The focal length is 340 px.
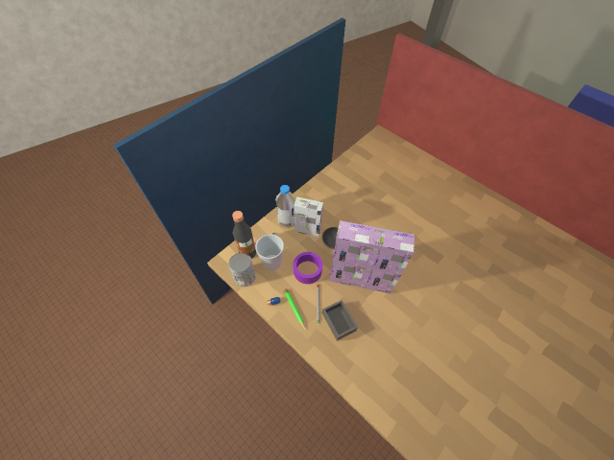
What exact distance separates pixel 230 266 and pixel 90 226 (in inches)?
68.99

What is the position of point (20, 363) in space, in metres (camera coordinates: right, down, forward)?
(-1.534, 0.717, 1.823)

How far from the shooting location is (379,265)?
99.7 cm

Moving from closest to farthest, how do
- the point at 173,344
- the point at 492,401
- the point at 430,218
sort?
the point at 492,401
the point at 430,218
the point at 173,344

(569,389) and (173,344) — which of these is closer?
(569,389)

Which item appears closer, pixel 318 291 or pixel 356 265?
pixel 356 265

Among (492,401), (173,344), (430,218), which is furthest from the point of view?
(173,344)

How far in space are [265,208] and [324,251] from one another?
2.228 ft

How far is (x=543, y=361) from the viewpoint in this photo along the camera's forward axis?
3.352ft

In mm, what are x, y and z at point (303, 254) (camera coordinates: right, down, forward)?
(-11, 83, 1159)

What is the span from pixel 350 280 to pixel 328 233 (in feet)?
0.692

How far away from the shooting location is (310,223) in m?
1.191

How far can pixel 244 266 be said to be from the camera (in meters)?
1.062

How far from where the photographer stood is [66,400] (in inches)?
68.12

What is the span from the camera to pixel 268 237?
44.52 inches

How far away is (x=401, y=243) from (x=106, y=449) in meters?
1.723

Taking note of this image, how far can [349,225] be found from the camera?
94.3 centimetres

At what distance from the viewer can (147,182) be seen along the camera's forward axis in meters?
1.127

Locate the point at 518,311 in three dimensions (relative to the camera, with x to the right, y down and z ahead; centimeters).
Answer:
(68.7, 26.6, 110.6)

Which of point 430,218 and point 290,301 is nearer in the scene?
point 290,301

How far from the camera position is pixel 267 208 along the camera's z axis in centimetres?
182.2

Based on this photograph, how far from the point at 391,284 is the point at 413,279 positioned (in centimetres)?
13.3

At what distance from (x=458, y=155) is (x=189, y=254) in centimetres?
123.4
